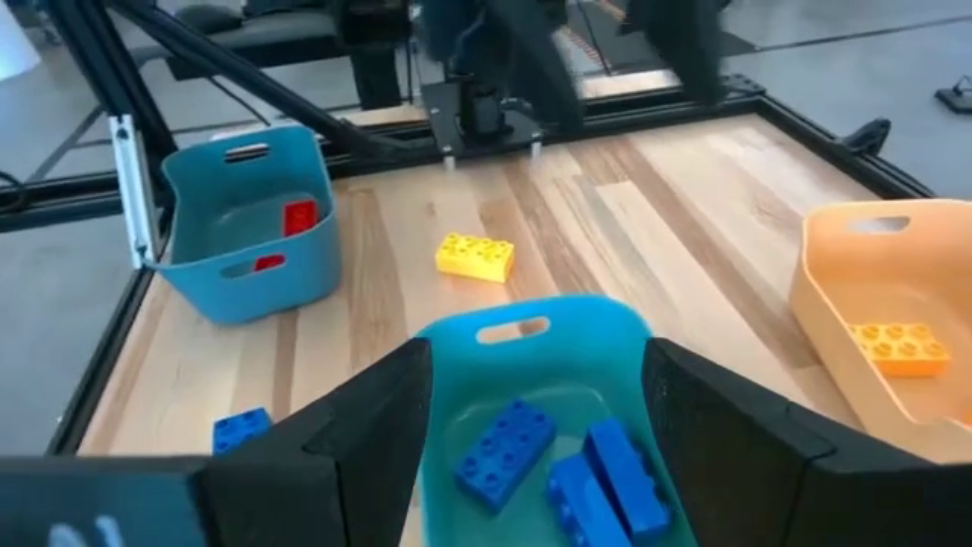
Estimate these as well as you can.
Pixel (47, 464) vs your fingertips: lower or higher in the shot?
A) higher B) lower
B)
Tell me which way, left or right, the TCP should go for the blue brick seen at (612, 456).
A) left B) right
B)
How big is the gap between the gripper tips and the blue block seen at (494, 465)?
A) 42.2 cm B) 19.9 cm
B)
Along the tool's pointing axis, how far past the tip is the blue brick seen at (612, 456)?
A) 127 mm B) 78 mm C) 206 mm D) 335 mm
A)
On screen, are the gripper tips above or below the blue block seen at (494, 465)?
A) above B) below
A)
